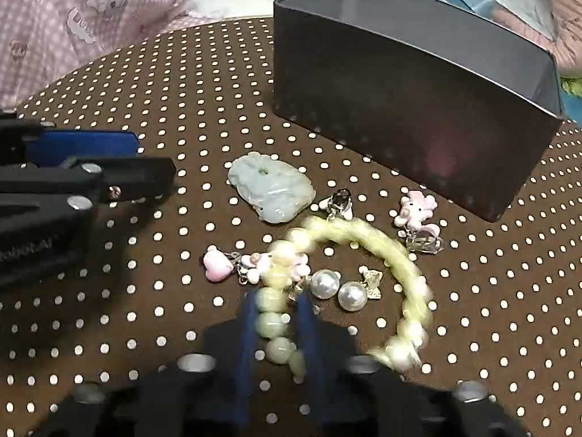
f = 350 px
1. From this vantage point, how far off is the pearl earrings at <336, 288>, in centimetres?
approx. 13.1 cm
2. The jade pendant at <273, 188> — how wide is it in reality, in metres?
approx. 0.028 m
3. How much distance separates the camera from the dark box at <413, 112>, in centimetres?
approx. 14.8 cm
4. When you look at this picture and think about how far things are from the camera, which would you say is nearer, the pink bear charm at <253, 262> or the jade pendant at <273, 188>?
the pink bear charm
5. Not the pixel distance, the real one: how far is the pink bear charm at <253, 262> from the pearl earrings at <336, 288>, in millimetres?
approx. 34 mm
